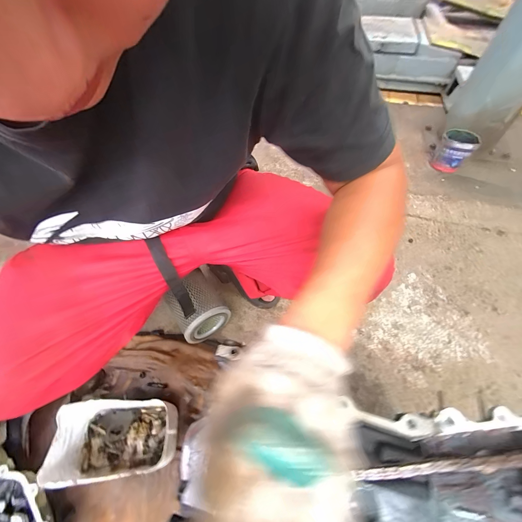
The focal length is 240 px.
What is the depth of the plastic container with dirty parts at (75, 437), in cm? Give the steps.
Edges: (36, 475), (176, 451)
Real size ≈ 28.4 cm
Size in pixels = √((176 − 36)² + (475 − 451)²) = 142 px
Depth = focal length × real size / size in pixels = 240 × 28.4 / 142 = 48.0 cm
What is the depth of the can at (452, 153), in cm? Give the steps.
Edges: (433, 168), (470, 131)
Real size ≈ 21.1 cm
Size in pixels = √((470 − 433)² + (168 − 131)²) = 52 px
Depth = focal length × real size / size in pixels = 240 × 21.1 / 52 = 97.4 cm
